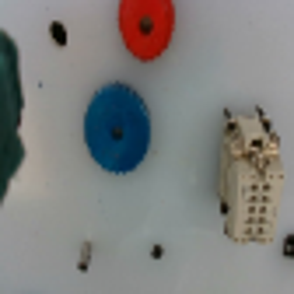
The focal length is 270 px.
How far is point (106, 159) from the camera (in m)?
0.341
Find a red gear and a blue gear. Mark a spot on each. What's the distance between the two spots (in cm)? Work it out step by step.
Red gear: at (145, 26), depth ≈ 27.6 cm
Blue gear: at (117, 131), depth ≈ 32.9 cm
Gap across the image ≈ 11.9 cm
Depth gap = 32.9 − 27.6 = 5.3 cm
Distance = √(gap across the image² + depth gap²) = √(11.9² + 5.3²) = 13.0 cm
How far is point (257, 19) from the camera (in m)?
0.285
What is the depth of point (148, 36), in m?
0.280
